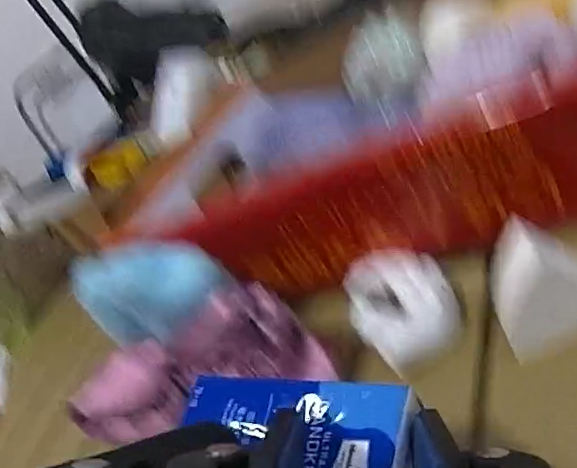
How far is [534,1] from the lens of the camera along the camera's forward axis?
1.049ft

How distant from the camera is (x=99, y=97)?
1.26 meters

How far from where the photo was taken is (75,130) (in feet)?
4.40

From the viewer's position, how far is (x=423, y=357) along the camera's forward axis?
9.03 inches

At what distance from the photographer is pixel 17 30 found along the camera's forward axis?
1221 mm

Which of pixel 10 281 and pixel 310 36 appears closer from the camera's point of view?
pixel 310 36

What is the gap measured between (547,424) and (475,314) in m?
0.07

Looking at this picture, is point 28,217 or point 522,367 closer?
point 522,367

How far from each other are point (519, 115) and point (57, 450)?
1.061ft

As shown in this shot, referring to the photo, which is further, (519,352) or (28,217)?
(28,217)

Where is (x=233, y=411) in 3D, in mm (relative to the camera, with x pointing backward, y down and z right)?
(-152, 45, -14)

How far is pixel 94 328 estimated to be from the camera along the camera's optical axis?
47.7 centimetres

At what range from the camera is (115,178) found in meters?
0.56

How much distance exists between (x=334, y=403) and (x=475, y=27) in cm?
28.7

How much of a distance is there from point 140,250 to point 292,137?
161 mm

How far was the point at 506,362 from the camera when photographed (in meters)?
0.20

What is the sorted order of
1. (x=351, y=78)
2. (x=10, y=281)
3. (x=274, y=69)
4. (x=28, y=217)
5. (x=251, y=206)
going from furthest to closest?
(x=10, y=281) > (x=28, y=217) > (x=274, y=69) > (x=351, y=78) > (x=251, y=206)

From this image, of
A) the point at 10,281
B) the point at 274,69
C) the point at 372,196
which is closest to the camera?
the point at 372,196

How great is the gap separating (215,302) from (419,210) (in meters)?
0.09

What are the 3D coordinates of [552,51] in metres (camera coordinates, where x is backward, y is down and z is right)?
(-0.275, -0.092, 0.126)

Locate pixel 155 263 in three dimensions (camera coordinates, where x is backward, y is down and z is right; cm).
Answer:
(-27.1, 1.2, -5.9)

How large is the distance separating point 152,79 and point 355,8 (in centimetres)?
50.9

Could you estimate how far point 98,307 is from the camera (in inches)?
11.37
